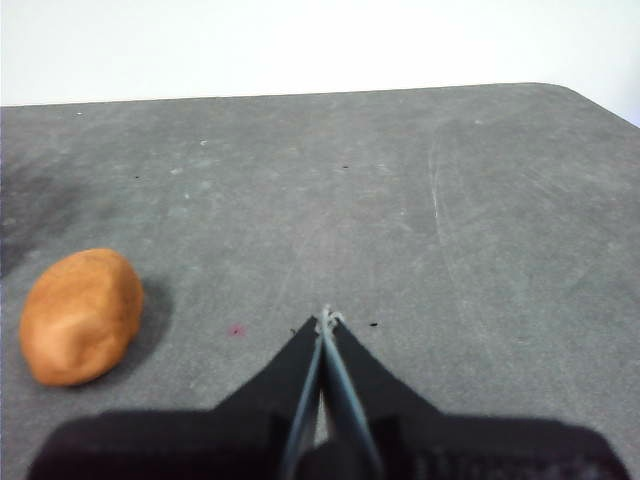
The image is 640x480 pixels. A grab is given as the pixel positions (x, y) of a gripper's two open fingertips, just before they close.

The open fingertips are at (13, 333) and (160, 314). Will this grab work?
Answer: Yes

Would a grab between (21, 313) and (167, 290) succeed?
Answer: Yes

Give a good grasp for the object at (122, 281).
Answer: [[9, 339], [164, 301]]

